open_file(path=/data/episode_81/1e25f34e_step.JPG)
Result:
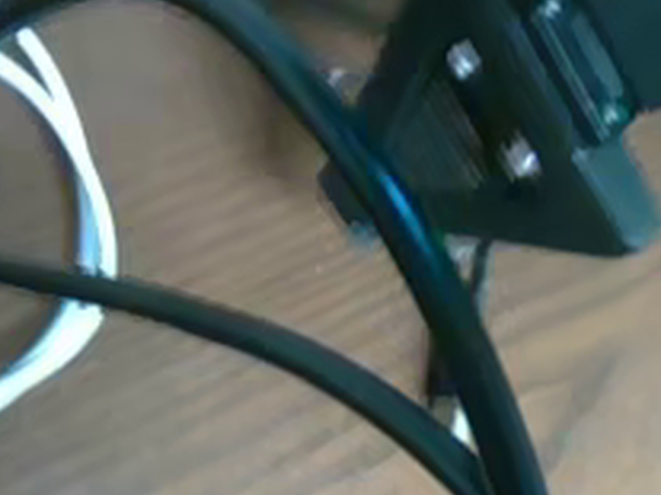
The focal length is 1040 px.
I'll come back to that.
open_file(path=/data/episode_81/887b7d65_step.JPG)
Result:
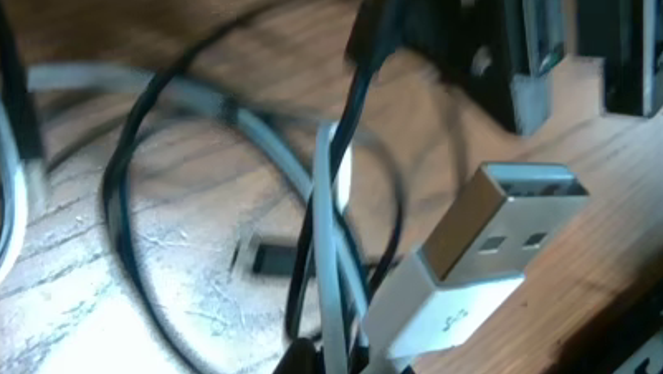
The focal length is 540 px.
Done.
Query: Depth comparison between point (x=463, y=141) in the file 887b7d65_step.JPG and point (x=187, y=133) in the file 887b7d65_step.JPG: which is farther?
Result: point (x=463, y=141) in the file 887b7d65_step.JPG
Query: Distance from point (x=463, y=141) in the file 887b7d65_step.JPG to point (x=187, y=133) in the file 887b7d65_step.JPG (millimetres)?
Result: 135 mm
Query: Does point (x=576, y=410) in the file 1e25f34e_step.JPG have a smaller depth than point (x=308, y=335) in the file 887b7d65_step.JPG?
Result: no
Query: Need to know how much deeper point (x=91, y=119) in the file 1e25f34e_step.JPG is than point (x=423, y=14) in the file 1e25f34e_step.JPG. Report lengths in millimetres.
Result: 70 mm
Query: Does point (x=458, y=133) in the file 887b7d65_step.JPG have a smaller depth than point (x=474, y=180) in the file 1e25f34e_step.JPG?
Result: no
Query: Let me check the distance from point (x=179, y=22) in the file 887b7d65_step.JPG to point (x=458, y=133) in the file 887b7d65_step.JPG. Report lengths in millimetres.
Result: 140 mm
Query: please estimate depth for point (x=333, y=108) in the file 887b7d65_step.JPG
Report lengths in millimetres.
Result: 231 mm
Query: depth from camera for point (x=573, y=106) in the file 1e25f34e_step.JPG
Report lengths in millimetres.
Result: 179 mm
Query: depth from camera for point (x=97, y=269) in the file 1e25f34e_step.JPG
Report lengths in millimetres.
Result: 250 mm
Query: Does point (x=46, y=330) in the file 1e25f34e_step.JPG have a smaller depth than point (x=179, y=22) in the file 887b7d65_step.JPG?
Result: no
